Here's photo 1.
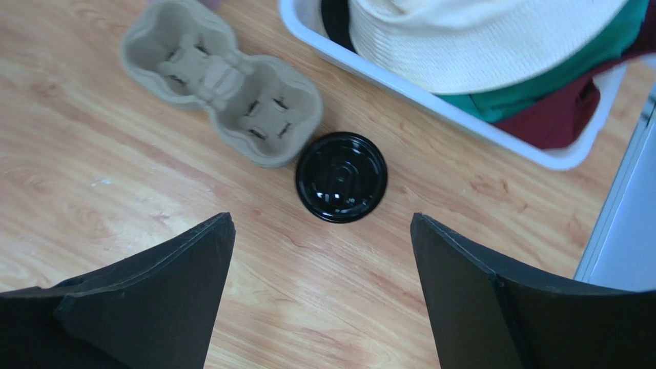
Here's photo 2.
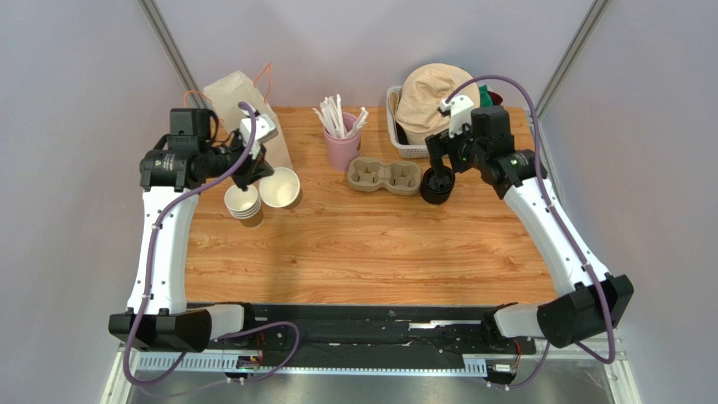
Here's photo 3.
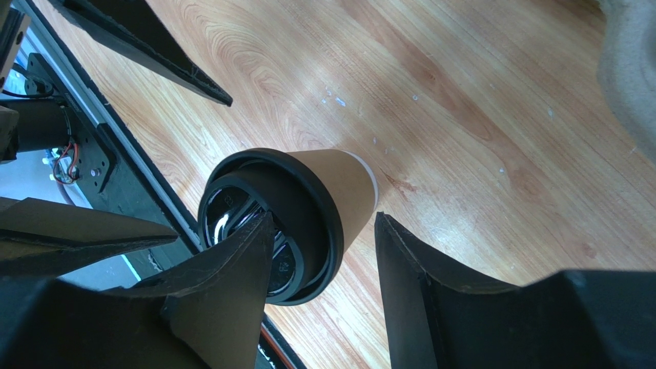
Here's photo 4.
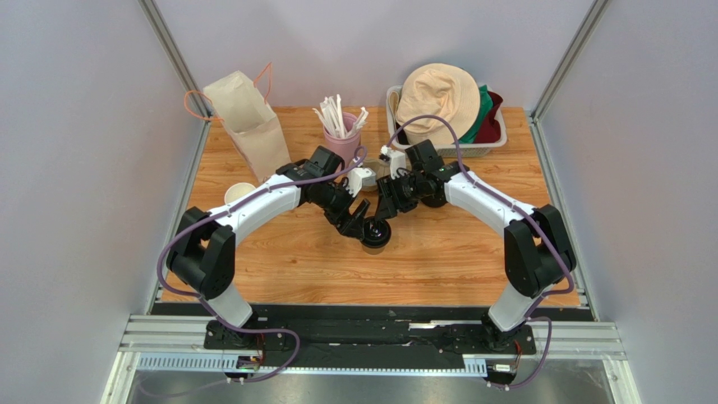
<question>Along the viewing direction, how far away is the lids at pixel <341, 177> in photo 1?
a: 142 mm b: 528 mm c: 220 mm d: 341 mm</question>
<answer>d</answer>
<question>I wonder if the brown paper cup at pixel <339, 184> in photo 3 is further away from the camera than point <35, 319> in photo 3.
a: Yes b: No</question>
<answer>a</answer>
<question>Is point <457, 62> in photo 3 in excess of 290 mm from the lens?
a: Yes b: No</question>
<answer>b</answer>
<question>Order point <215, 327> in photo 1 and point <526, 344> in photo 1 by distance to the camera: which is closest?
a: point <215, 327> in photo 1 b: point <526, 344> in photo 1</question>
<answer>b</answer>
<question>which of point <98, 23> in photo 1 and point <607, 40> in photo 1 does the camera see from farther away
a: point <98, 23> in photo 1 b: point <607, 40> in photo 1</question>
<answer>a</answer>
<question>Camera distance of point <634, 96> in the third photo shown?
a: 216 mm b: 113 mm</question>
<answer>b</answer>
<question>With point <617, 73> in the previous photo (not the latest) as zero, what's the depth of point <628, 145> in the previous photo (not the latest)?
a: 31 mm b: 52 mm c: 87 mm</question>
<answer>b</answer>
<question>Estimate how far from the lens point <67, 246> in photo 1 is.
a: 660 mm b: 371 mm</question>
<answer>b</answer>
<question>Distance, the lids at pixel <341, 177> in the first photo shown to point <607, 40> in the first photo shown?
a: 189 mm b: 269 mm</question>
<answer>b</answer>
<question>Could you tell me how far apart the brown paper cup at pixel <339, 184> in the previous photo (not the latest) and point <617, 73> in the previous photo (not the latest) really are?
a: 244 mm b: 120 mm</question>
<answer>b</answer>
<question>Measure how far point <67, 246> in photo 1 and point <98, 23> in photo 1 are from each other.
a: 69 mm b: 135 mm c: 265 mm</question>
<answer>c</answer>
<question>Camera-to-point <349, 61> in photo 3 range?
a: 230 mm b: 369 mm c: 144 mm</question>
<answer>a</answer>
